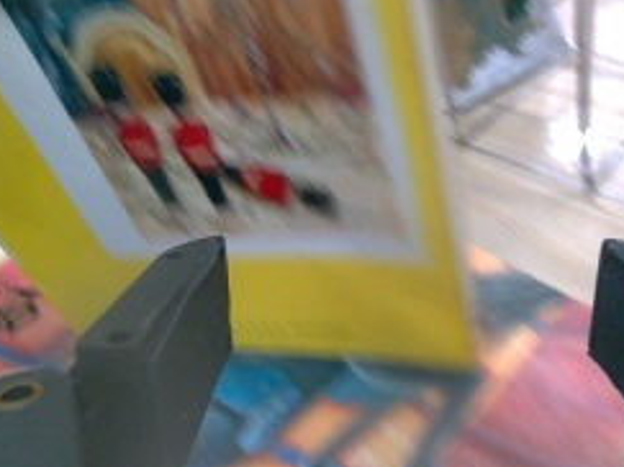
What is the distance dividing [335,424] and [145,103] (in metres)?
0.099

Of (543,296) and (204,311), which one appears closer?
(204,311)

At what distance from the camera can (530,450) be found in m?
0.135

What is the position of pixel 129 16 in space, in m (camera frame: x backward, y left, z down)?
(-0.126, 0.040, -0.048)

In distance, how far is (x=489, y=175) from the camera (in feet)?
0.951

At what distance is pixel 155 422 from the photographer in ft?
0.224

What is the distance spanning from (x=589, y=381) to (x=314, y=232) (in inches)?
3.27

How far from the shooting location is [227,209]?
0.153 metres

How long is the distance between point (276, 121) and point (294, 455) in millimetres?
90

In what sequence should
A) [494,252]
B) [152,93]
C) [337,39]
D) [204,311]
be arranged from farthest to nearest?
1. [494,252]
2. [152,93]
3. [337,39]
4. [204,311]

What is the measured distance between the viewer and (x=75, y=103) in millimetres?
146

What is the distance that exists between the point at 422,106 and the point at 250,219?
0.058m

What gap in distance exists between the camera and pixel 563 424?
13.6 centimetres

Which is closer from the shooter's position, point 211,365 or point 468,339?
point 211,365

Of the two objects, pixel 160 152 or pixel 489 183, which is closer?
pixel 160 152

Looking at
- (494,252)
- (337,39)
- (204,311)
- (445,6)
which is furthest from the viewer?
(445,6)

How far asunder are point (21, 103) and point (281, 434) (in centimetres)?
11.3

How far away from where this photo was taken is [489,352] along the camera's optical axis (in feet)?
0.518

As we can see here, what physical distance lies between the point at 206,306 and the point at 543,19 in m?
0.336

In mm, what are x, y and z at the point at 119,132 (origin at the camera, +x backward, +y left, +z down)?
(-148, 49, -26)

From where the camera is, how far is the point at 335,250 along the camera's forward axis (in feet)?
0.488

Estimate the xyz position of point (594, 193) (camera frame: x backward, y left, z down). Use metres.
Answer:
(-0.259, -0.137, -0.019)

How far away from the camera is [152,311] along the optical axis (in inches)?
2.90
